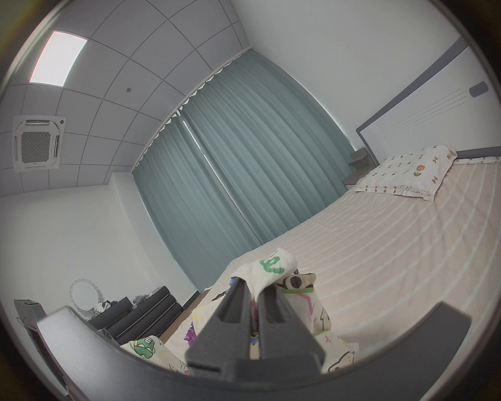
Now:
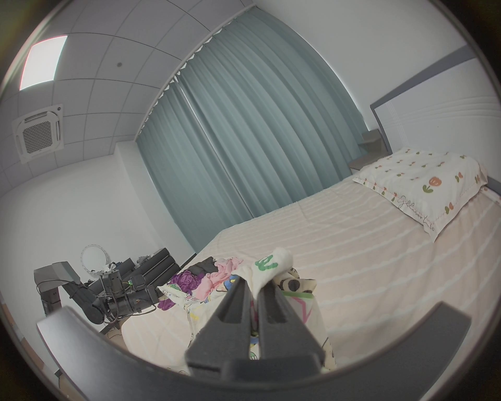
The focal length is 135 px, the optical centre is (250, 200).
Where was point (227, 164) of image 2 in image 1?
[233, 194]
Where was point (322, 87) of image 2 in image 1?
[314, 120]
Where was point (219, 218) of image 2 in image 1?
[225, 249]
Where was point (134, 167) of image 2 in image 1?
[130, 199]
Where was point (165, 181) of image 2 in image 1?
[164, 214]
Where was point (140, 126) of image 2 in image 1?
[138, 158]
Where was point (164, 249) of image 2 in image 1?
[164, 287]
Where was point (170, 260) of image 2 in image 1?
[171, 299]
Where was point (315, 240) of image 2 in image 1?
[348, 236]
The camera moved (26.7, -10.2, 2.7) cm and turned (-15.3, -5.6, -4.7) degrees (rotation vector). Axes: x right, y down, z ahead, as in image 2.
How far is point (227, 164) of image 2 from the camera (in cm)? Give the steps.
In image 1: (233, 194)
Lens distortion: small
Without the rotation = (233, 194) rotated by (15.3, 5.6, 4.7) degrees = (248, 156)
Parallax in x = 248 - 227 = 21 px
Pixels from centre = 248 - 250 = -2 px
Depth = (focal length * move right - pixels from centre * move ahead) / parallax = (135 * 26.7 - (-2) * 2.7) / 21 = (3604.5 - (-5.4)) / 21 = 3609.9 / 21 = 171.9 cm
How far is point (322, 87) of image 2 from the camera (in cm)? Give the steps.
In image 1: (314, 120)
Lens distortion: too large to triangulate
Estimated depth ≈ 101.1 cm
